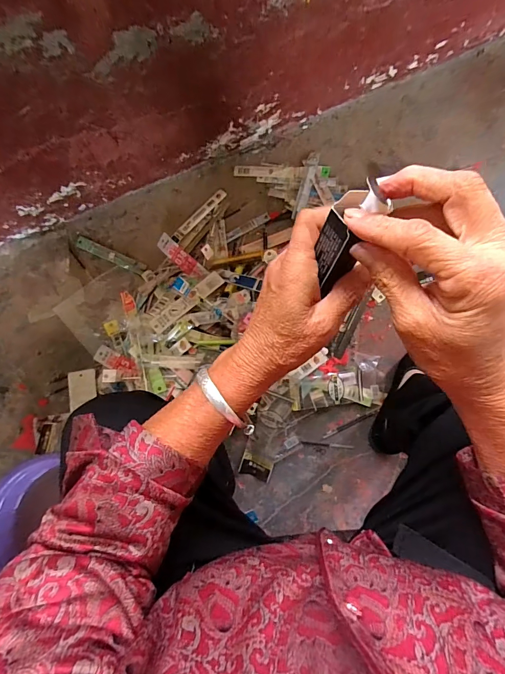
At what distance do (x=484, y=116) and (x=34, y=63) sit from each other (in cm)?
88.2

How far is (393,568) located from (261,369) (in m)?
0.160

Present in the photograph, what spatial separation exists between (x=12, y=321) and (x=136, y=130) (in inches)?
20.01

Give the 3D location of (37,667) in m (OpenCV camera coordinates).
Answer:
(-0.097, 0.149, 0.158)

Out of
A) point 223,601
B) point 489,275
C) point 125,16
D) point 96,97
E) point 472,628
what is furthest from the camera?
point 96,97

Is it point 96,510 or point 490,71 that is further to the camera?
point 490,71

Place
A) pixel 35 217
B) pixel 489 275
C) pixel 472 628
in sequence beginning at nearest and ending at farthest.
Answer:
1. pixel 489 275
2. pixel 472 628
3. pixel 35 217

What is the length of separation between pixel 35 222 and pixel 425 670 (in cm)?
96.9

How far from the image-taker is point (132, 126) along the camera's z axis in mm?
653

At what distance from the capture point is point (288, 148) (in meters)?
0.814

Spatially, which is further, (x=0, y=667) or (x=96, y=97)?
(x=96, y=97)

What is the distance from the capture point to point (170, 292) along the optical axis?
731 millimetres

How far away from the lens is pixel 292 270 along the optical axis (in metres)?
0.231

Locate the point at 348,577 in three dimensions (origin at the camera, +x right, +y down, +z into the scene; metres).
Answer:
(0.065, 0.161, 0.235)

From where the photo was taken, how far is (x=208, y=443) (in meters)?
0.259

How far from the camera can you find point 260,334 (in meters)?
0.249

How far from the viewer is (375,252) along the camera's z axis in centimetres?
19.5

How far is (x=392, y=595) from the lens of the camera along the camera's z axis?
215mm

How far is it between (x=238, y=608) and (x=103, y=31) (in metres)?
0.687

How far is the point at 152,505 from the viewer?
9.59 inches

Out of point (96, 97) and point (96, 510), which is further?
point (96, 97)

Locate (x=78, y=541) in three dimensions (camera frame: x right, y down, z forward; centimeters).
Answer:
(-11.5, 13.5, 23.1)

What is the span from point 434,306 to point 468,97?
2.930ft
